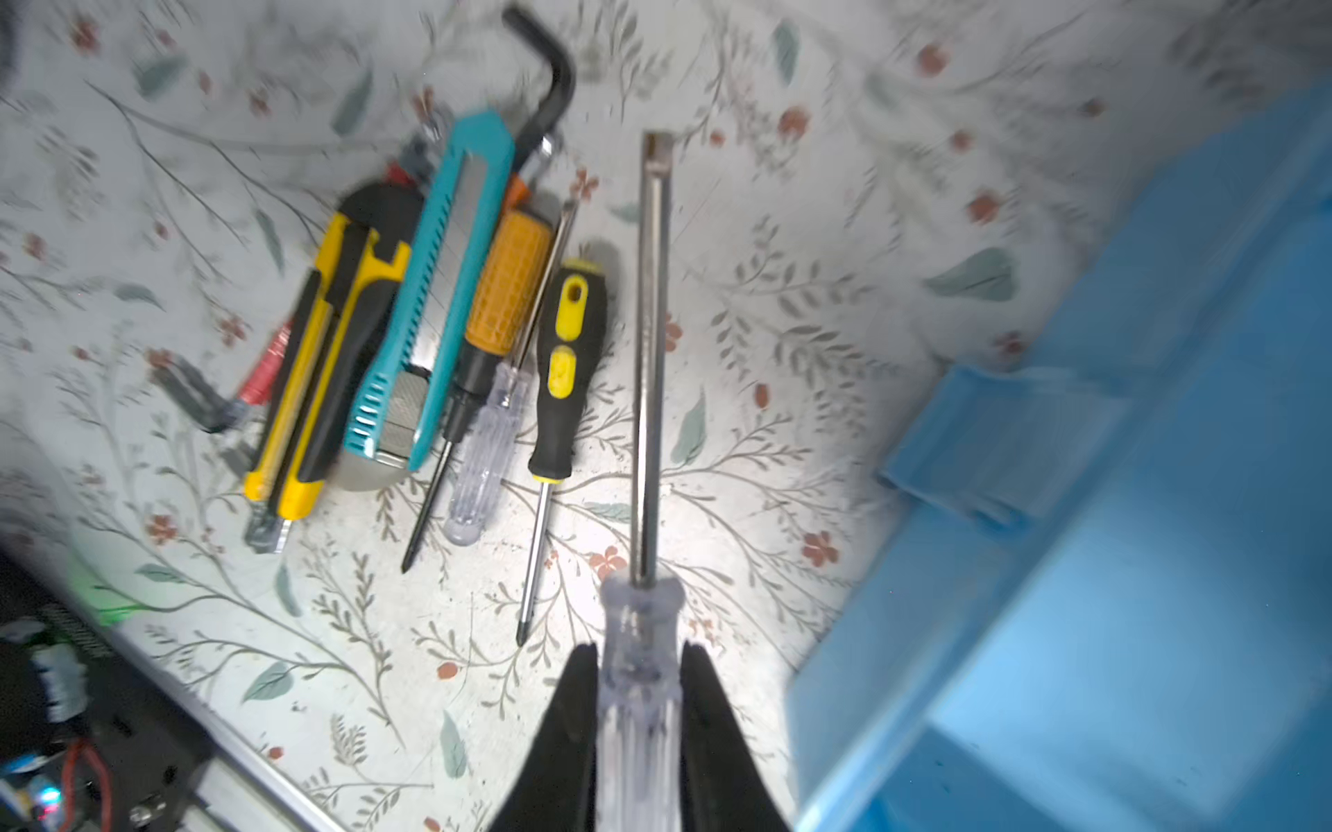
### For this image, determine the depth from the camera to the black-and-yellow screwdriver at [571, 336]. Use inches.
Depth: 7.1 inches.

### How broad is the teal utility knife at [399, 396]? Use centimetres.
Approximately 2.8 centimetres.

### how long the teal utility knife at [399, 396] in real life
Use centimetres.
close to 14.1 centimetres

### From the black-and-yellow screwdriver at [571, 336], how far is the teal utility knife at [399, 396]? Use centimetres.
I get 8.1 centimetres.

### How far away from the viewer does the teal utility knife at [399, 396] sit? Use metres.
It's 0.199 metres away.

